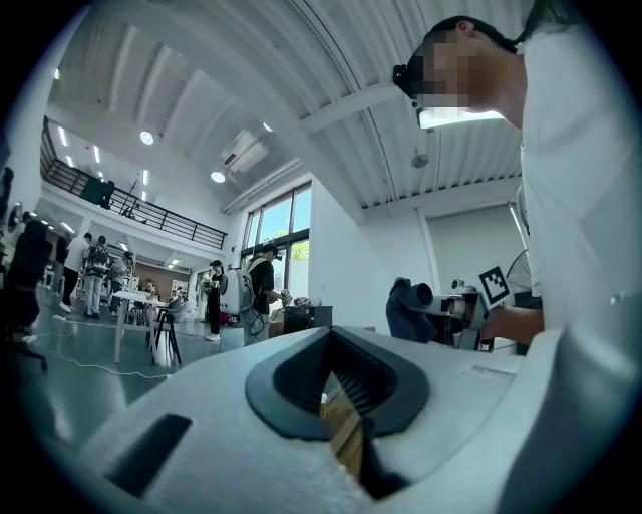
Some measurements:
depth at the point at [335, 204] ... 3429 mm.
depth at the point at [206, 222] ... 5479 mm.
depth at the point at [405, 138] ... 1390 mm.
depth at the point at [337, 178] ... 1900 mm.
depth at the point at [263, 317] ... 1406 mm.
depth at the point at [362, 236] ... 2864 mm.
